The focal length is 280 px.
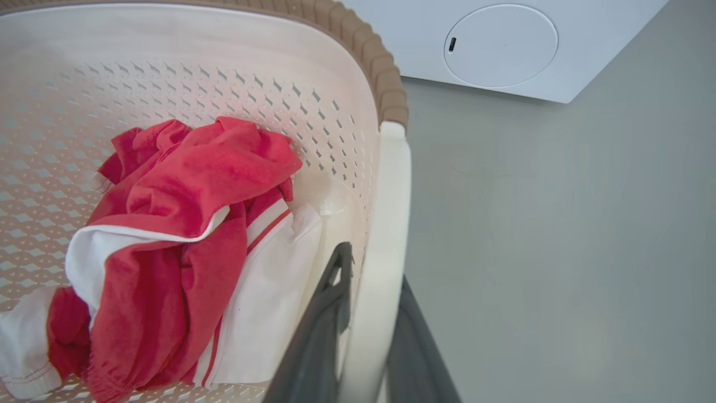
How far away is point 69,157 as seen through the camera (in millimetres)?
199

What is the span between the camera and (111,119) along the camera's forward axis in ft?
0.66

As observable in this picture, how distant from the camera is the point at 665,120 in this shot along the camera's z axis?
9.55 inches
